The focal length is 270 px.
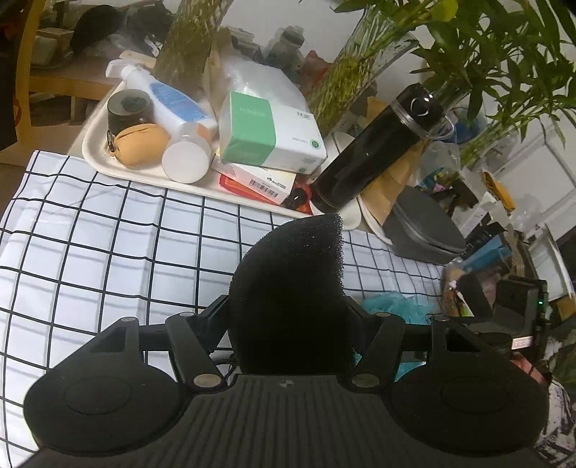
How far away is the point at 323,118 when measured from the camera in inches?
16.40

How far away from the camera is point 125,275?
0.214 meters

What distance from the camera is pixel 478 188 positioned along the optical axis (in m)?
0.523

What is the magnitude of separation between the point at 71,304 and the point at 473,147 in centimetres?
86.1

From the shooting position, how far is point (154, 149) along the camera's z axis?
0.853 feet

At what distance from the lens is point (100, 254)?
208mm

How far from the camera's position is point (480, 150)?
0.560 meters

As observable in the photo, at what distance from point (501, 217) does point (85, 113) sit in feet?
3.615

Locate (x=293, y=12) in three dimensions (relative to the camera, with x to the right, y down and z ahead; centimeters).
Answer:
(2.4, -68.9, 59.1)

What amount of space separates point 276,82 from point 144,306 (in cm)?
37.8

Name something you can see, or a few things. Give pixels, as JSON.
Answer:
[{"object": "black foam sponge", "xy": [288, 284]}]

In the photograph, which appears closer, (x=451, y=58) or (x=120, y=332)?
(x=120, y=332)

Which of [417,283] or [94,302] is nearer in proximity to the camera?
[94,302]

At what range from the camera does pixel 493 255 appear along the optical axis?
0.535 metres

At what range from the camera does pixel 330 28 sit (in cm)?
63.4

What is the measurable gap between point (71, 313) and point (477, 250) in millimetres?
819

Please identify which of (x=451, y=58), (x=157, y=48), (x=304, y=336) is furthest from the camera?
(x=157, y=48)

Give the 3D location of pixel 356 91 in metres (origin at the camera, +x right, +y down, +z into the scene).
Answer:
(0.115, -0.243, 0.379)
